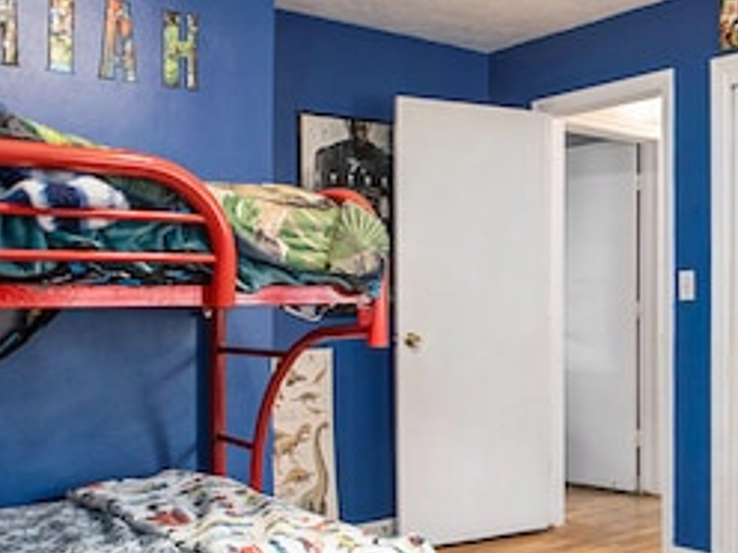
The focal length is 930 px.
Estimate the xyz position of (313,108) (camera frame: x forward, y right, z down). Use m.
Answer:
(4.23, -0.21, -0.72)

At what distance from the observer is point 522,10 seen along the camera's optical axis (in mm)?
3980

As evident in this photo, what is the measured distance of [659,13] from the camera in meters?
3.77

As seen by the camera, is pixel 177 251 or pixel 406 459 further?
pixel 406 459

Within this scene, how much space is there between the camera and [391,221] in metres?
4.25

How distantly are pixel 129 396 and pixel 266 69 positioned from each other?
1.18 meters

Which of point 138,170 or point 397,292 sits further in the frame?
point 397,292

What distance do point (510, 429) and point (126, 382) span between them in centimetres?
181

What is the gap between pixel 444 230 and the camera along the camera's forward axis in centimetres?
418

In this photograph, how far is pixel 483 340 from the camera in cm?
423

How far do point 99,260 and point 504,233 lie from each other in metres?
2.61

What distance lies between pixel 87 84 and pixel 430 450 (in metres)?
1.99

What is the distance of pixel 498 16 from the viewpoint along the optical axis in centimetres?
409

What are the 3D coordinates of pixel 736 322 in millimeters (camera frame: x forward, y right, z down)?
(3435, 1428, 179)

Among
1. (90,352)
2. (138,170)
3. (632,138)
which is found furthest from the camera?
(632,138)

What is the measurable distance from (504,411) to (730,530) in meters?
1.19

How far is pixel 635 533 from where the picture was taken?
4.16 metres

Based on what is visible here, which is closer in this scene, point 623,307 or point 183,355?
point 183,355

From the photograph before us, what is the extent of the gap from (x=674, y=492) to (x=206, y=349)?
1.91 metres

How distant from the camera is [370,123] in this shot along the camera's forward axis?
433 centimetres

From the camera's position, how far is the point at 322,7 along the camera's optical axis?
413 cm

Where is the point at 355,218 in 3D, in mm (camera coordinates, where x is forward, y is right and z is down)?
(2196, -17, -131)

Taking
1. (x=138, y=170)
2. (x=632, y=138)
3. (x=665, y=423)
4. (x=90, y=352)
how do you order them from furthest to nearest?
(x=632, y=138), (x=665, y=423), (x=90, y=352), (x=138, y=170)
